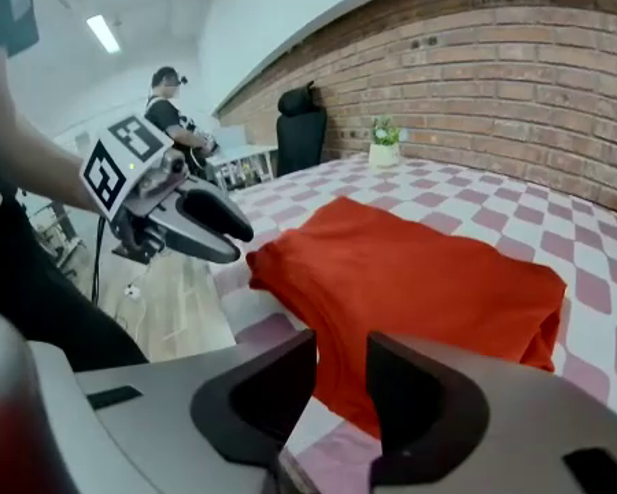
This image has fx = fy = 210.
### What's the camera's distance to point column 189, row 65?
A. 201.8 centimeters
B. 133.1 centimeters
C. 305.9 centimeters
C. 305.9 centimeters

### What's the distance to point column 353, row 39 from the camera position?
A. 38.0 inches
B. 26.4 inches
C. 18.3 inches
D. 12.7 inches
B. 26.4 inches

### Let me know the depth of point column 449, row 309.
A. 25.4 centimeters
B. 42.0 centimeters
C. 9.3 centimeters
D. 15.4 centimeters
D. 15.4 centimeters

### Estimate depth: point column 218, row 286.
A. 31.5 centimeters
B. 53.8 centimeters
A. 31.5 centimeters

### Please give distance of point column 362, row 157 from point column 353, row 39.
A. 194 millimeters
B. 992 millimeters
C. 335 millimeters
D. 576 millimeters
D. 576 millimeters

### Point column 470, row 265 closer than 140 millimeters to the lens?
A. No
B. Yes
A. No

